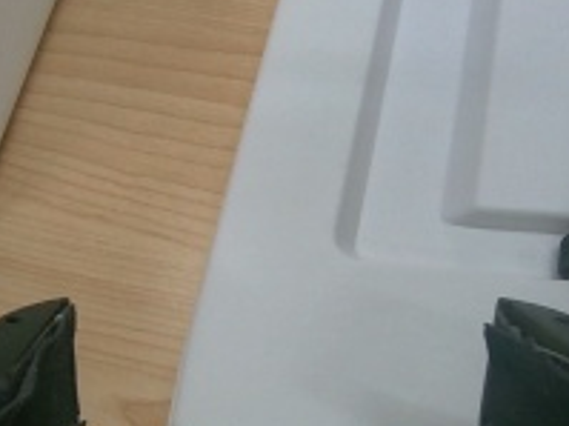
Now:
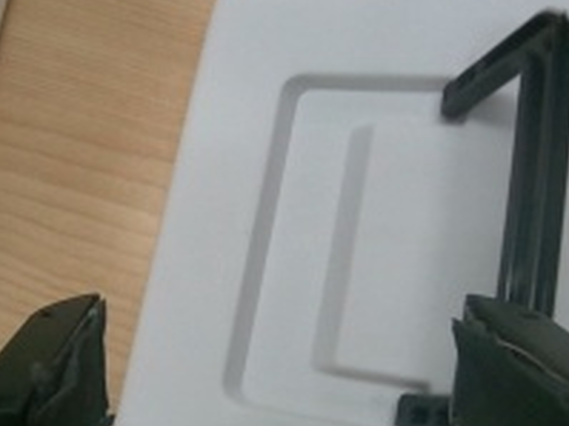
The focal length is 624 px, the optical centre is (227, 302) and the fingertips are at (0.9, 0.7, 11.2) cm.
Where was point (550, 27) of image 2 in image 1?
out of view
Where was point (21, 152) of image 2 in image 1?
[92, 61]
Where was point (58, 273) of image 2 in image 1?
[129, 171]
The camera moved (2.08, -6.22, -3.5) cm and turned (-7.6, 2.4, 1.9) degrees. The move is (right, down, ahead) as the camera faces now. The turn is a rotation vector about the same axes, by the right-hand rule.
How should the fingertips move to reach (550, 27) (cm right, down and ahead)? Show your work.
Match in image 1: out of view, so can't triangulate
Depth: about 14.6 cm
Right of the camera = (x - centre x) * depth / focal length = (550 - 227) * 14.6 / 624 = 7.6 cm
Down from the camera = (y - centre y) * depth / focal length = (27 - 302) * 14.6 / 624 = -6.4 cm
From the fingertips = (right, down, depth) - fingertips = (7.6, -6.4, 14.6) - (0.9, 0.7, 11.2) = (6.7, -7.1, 3.4) cm
If I closed now, would that point be between the fingertips? no
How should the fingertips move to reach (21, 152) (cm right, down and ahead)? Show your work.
Match in image 1: (92, 61)
Lens distortion: small
Corrected for the turn = (92, 61) rotated by (7.6, -2.4, -1.9) degrees = (45, -38)
Parallax in y = -38 - 152 = -190 px
Pixels from centre = -38 - 302 = -340 px
Depth = (focal length * move down - pixels from centre * move ahead) / parallax = (624 * (-6.22) - (-340) * (-3.5)) / (-190) = (-3881.28 - 1190) / (-190) = -5071.28 / (-190) = 26.7 cm
Right of the camera = (x - centre x) * depth / focal length = (21 - 227) * 26.7 / 624 = -8.8 cm
Down from the camera = (y - centre y) * depth / focal length = (152 - 302) * 26.7 / 624 = -6.4 cm
From the fingertips = (right, down, depth) - fingertips = (-8.8, -6.4, 26.7) - (0.9, 0.7, 11.2) = (-9.7, -7.1, 15.5) cm
If I closed now, would that point be between the fingertips? no
